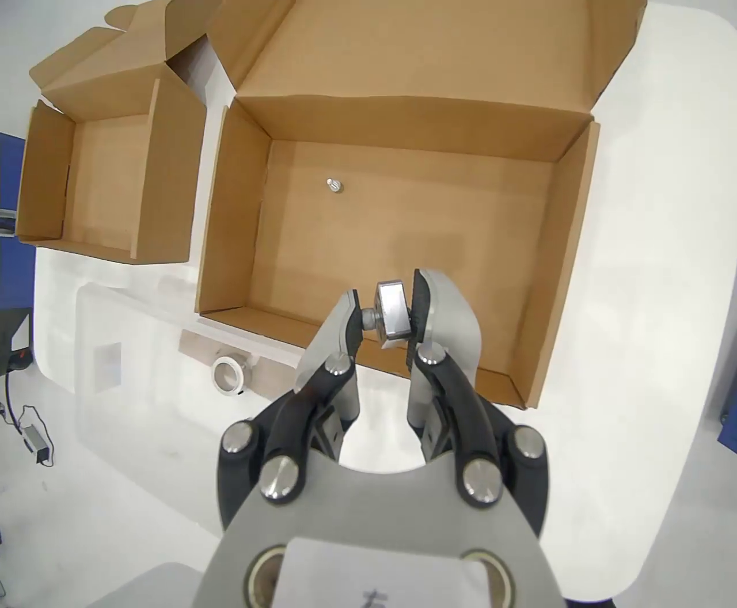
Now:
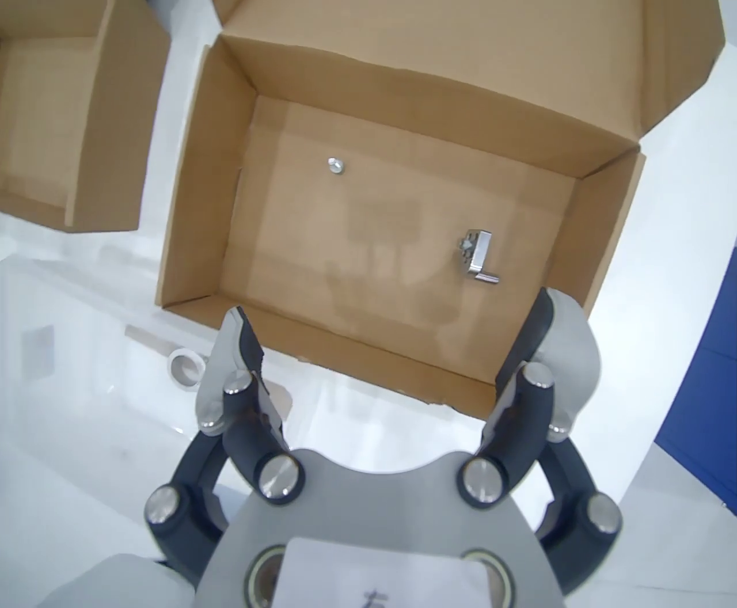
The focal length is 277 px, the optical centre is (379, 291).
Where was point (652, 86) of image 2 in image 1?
[597, 62]
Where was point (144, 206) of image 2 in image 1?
[191, 241]
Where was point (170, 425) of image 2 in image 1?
[212, 430]
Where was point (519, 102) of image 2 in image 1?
[471, 103]
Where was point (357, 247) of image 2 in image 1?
[359, 253]
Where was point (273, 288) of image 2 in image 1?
[292, 296]
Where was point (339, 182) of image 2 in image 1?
[339, 199]
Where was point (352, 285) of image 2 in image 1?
[358, 286]
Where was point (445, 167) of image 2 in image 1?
[429, 173]
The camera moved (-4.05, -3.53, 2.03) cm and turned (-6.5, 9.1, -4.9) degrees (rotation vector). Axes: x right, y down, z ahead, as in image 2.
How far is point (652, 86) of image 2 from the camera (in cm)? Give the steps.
In image 1: (597, 62)
Lens distortion: too large to triangulate
Estimated depth ≈ 16.6 cm
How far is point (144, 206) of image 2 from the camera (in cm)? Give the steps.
In image 1: (191, 241)
Lens distortion: too large to triangulate
Estimated depth ≈ 27.7 cm
